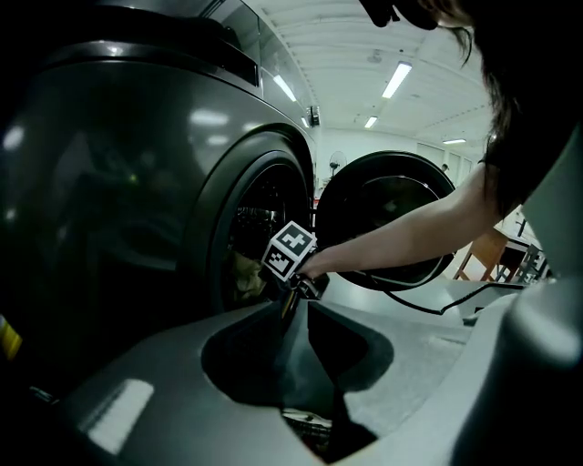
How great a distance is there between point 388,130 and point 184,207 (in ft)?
20.44

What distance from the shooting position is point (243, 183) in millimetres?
119

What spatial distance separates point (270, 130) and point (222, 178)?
3.64 inches

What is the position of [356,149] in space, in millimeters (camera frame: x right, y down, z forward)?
(2293, -3174, 4322)

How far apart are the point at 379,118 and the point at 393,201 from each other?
16.904 feet

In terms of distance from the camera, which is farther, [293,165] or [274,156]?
[293,165]

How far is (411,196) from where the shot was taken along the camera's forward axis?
0.981 ft

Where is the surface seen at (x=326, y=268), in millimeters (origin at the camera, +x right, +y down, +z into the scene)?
(65, 69, 270)

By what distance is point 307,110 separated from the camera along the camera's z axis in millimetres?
246

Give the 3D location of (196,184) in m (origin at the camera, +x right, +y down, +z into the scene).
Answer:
(-0.064, -0.034, 0.076)

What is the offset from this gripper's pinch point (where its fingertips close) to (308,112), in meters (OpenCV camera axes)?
(0.024, -0.337, 0.142)

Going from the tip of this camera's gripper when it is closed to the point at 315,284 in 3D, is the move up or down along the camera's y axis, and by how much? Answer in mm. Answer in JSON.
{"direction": "down", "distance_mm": 55}

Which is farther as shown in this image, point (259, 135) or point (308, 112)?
point (308, 112)

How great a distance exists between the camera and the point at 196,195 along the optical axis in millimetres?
78

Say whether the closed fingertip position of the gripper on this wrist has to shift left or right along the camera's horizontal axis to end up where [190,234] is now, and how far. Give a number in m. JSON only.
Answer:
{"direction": "left", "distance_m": 0.078}

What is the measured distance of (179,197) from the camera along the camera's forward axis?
6.7cm

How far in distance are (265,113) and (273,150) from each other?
4.6 cm

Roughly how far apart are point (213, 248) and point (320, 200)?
0.38m

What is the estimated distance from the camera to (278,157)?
17.1 centimetres

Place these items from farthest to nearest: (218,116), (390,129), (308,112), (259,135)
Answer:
1. (390,129)
2. (308,112)
3. (259,135)
4. (218,116)

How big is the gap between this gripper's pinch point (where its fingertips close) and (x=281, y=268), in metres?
0.14

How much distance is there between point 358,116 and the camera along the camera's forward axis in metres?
3.28

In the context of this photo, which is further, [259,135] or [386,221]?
[386,221]

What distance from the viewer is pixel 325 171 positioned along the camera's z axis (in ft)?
15.91

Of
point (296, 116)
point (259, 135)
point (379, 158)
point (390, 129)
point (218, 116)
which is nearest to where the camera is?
point (218, 116)

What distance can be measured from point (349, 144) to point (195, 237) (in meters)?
5.84

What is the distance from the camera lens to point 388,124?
130.08 inches
